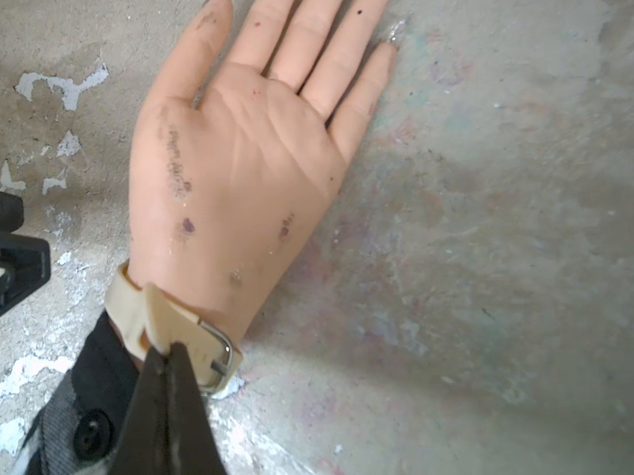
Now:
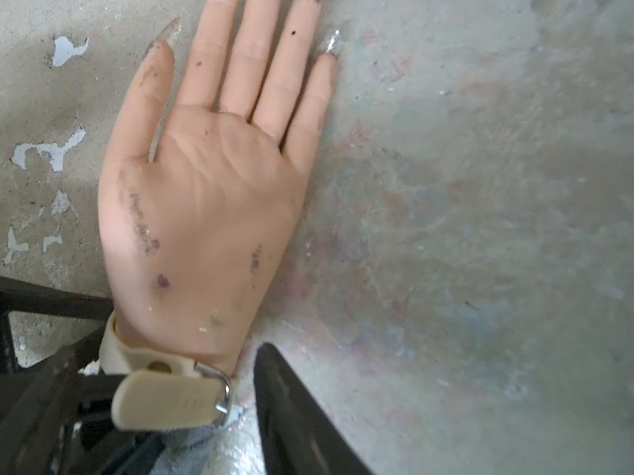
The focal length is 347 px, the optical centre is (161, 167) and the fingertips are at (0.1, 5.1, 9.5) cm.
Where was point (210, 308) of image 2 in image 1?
[231, 264]
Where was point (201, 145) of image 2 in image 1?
[247, 104]
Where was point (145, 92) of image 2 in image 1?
[201, 37]
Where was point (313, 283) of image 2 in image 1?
[335, 270]
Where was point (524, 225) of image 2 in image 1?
[551, 246]
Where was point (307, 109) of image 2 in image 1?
[361, 92]
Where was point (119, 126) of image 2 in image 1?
[169, 63]
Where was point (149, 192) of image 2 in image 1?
[190, 134]
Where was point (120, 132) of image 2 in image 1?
[169, 69]
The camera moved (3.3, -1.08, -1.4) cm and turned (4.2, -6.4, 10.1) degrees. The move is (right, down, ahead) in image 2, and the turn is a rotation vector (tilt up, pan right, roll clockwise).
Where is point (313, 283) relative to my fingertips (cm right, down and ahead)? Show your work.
Same point in image 1: (335, 270)
Lens distortion: small
Corrected for the turn = (335, 270) rotated by (-4.2, 6.4, -10.1) degrees = (411, 267)
Shift in x = 411 - 313 = 98 px
Pixels from centre = 411 - 161 = 250 px
Depth = (focal length * move right - pixels from centre * move ahead) / shift = (347 * 3.3 - 250 * (-1.4)) / 98 = (1145.1 - (-350)) / 98 = 1495.1 / 98 = 15.3 cm
Right of the camera ~ 6.7 cm
Down from the camera ~ 4.8 cm
From the fingertips = (right, down, depth) - fingertips = (6.7, 4.8, 15.3) - (0.1, 5.1, 9.5) = (6.6, -0.3, 5.8) cm
Between the fingers? no
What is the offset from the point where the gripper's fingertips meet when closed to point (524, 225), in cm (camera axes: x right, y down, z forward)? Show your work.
Same point in image 1: (551, 246)
Lens distortion: small
Corrected for the turn = (551, 246) rotated by (-4.2, 6.4, -10.1) degrees = (671, 202)
Shift in x = 671 - 524 = 147 px
Pixels from centre = 671 - 161 = 510 px
Depth = (focal length * move right - pixels from centre * move ahead) / shift = (347 * 3.3 - 510 * (-1.4)) / 147 = (1145.1 - (-714)) / 147 = 1859.1 / 147 = 12.6 cm
Right of the camera = (x - centre x) * depth / focal length = (524 - 161) * 12.6 / 347 = 13.2 cm
Down from the camera = (y - centre y) * depth / focal length = (225 - 167) * 12.6 / 347 = 2.1 cm
From the fingertips = (right, down, depth) - fingertips = (13.2, 2.1, 12.6) - (0.1, 5.1, 9.5) = (13.1, -3.0, 3.1) cm
Between the fingers? no
